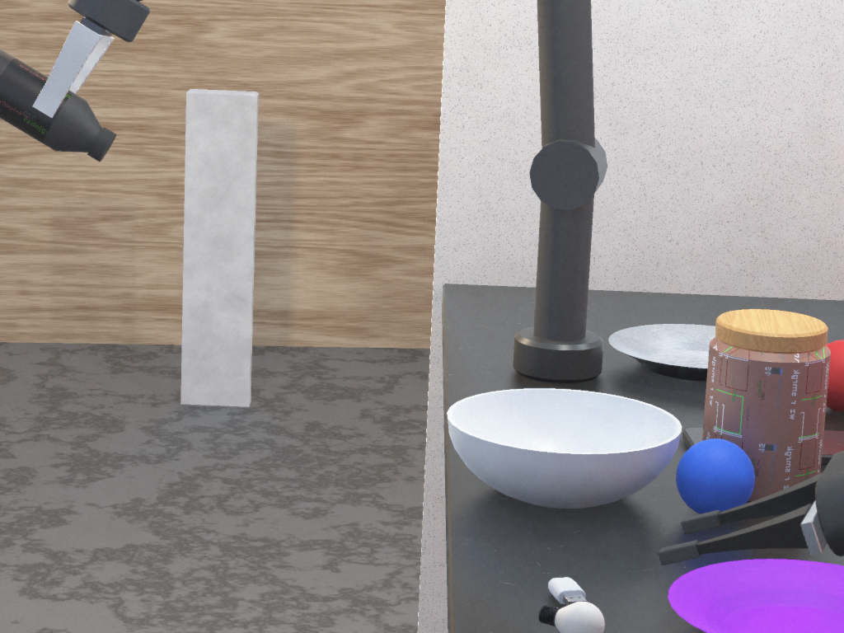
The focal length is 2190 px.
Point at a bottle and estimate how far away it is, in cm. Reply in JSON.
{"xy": [57, 129], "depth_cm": 198.7}
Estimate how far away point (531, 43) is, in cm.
225.8
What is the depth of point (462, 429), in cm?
157.8
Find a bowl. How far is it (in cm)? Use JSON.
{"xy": [566, 433], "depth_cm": 169.2}
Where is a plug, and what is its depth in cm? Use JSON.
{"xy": [566, 591], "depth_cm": 139.7}
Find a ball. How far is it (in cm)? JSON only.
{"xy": [715, 476], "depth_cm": 155.7}
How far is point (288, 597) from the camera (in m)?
3.26
